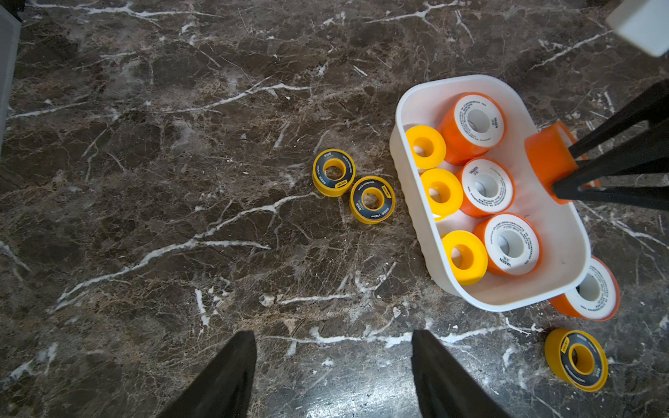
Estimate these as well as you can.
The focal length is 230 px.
1. In this picture, the adjacent orange spool located at x=472, y=126 is left of the gripper or right?
Right
2. In this picture, the plain yellow spool located at x=463, y=241 is left of the gripper or right?
Right
3. How far forward is the adjacent orange spool located at x=472, y=126, measured from the fingertips along where the gripper points? (in cm)
25.4 centimetres
4. Please estimate how far the yellow tape spool located at x=333, y=187 lies ahead of the gripper tips along its pointing axis. (in cm)
20.7 centimetres
5. Give the lateral move that would center the gripper on the yellow tape spool located at x=333, y=187. (in cm)
Right by 0.2 centimetres
6. Where does the adjacent orange spool located at x=472, y=126 lie vertically with respect to the gripper's line of approach, according to the wrist camera? (in cm)
Up by 3.9 centimetres
